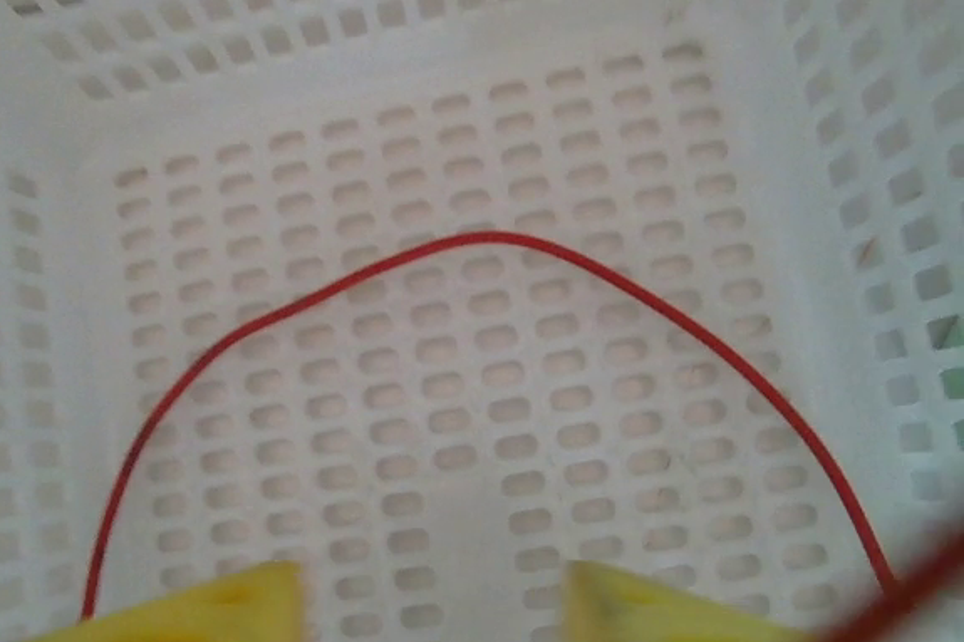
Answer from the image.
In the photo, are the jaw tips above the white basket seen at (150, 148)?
no

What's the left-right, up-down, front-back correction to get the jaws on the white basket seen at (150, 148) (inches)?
left by 3.2 inches, then up by 1.6 inches, then forward by 4.9 inches

